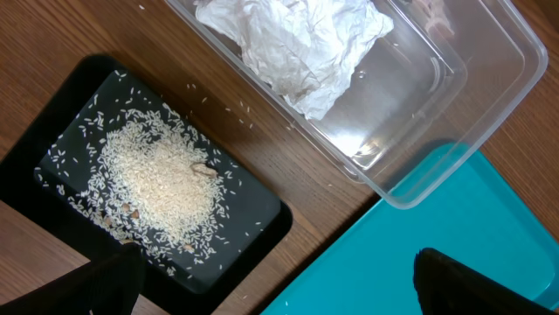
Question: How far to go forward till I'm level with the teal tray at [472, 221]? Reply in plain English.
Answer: Along where the gripper points, the separation between its tips and the teal tray at [472, 221] is 23.2 centimetres.

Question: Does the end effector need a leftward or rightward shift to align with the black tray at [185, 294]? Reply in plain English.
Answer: The lateral correction needed for the black tray at [185, 294] is to the left.

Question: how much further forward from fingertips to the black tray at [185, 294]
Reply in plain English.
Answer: For the fingertips to be even with the black tray at [185, 294], the arm must advance 17.9 centimetres.

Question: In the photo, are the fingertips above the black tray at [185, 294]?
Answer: Yes.

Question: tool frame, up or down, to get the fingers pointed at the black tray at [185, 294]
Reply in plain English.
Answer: For pointing at the black tray at [185, 294], the required vertical shift in the tool frame is down.

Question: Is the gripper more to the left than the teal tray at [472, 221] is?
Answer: Yes

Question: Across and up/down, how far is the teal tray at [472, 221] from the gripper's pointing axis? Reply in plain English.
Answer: To line the gripper up with the teal tray at [472, 221] in its own frame, it should move 25.8 centimetres to the right and 17.0 centimetres down.

